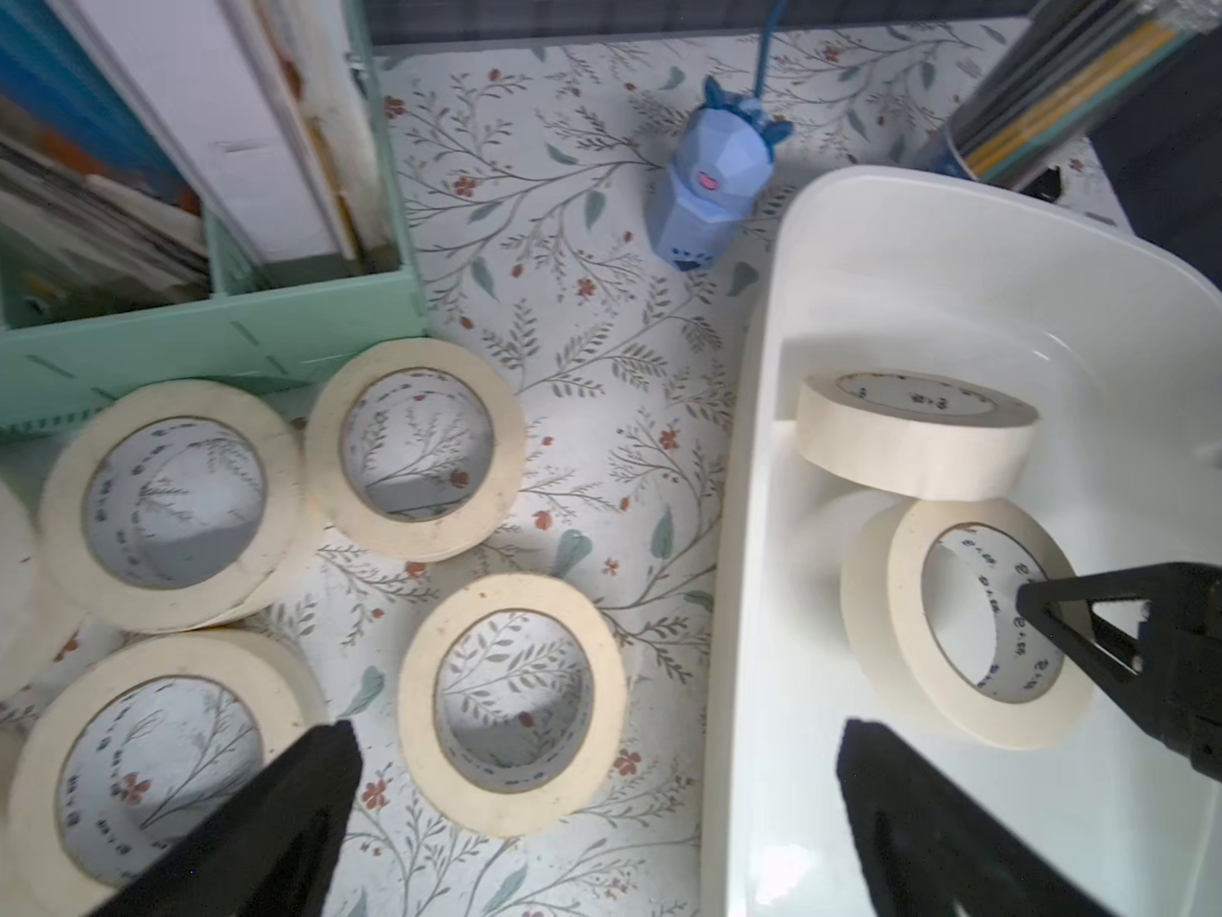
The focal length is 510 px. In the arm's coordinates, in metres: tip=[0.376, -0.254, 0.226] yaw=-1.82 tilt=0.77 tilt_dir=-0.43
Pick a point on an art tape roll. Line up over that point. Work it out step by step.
Art tape roll: pixel (930, 437)
Spot straight below the gripper: (526, 661)
Gap right in the picture ~ 0.179 m
Gap up in the picture ~ 0.097 m
Picture right, in the arm's axes = (cos(yaw), sin(yaw)) = (cos(-1.82), sin(-1.82)) = (-0.247, -0.969)
Picture up, in the arm's axes = (-sin(yaw), cos(yaw)) = (0.969, -0.247)
Move = gap right * picture right + gap up * picture up = 0.179 * (-0.247, -0.969) + 0.097 * (0.969, -0.247) = (0.050, -0.197) m
Target = tip + move = (0.376, -0.254) + (0.050, -0.197) = (0.426, -0.451) m
Distance to move = sqrt(0.050**2 + (-0.197)**2) = 0.203 m
Lined up to begin with (within 0.02 m)? 0.203 >= 0.02, so no
